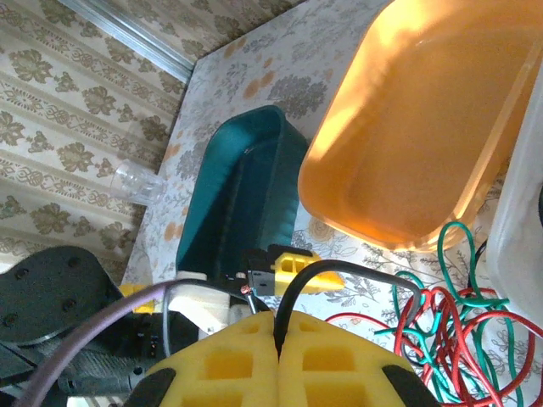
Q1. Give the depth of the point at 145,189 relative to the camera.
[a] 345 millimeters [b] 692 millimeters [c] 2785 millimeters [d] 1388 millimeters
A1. b

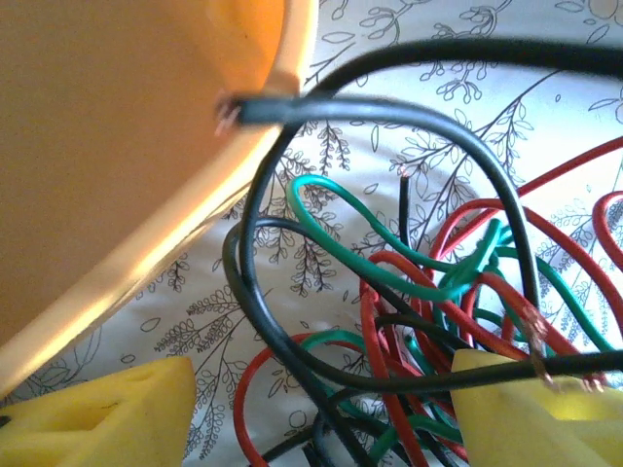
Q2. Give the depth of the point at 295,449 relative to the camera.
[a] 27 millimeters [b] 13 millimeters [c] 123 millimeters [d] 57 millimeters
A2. c

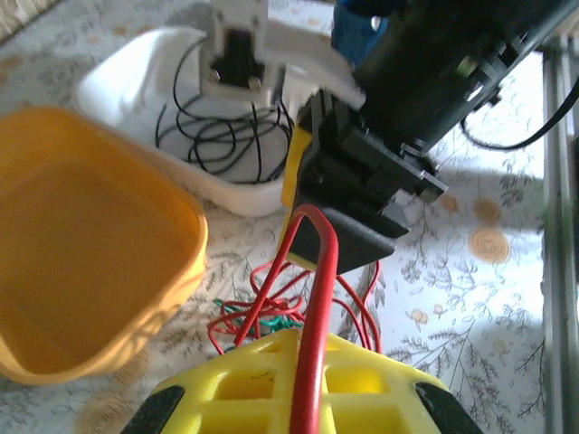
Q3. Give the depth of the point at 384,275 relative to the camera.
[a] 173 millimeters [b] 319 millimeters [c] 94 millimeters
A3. b

